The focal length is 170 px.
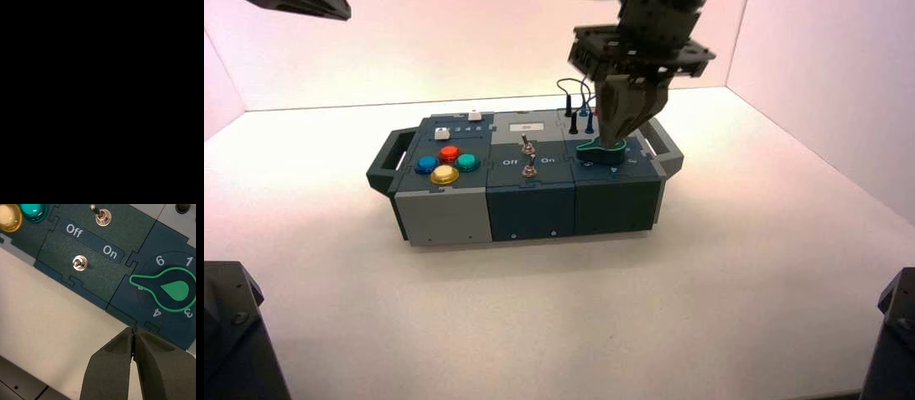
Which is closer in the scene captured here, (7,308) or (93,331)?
(93,331)

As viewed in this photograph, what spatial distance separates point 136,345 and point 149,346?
0.082 ft

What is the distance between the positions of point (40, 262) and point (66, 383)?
23.5 cm

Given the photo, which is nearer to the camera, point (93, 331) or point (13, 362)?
point (93, 331)

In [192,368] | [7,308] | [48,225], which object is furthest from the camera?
[7,308]

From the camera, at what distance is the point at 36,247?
0.691 feet

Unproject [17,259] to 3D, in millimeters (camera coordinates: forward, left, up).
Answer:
(322, 137, 74)

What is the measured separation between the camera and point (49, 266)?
0.687 ft

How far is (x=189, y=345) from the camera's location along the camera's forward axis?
0.176 meters

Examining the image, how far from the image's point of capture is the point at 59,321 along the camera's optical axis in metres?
0.319

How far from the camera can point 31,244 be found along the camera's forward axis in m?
0.212

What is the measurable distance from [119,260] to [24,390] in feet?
1.511

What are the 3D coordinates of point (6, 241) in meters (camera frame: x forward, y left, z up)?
(0.221, 0.107, 0.072)

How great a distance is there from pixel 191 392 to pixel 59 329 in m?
0.277

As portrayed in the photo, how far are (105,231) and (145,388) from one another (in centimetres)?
15.3

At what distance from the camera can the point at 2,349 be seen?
367mm

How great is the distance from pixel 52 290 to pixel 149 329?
191 mm

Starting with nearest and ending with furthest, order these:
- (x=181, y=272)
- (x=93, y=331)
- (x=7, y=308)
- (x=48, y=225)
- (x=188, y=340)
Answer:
(x=181, y=272) < (x=188, y=340) < (x=48, y=225) < (x=93, y=331) < (x=7, y=308)

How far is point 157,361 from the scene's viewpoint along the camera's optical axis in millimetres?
76

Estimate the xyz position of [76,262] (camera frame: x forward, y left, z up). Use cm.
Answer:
(19.5, 2.2, 4.3)

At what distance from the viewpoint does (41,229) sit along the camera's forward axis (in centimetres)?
20.5

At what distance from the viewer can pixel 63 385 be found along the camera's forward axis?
34.0cm

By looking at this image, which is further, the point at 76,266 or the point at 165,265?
the point at 76,266
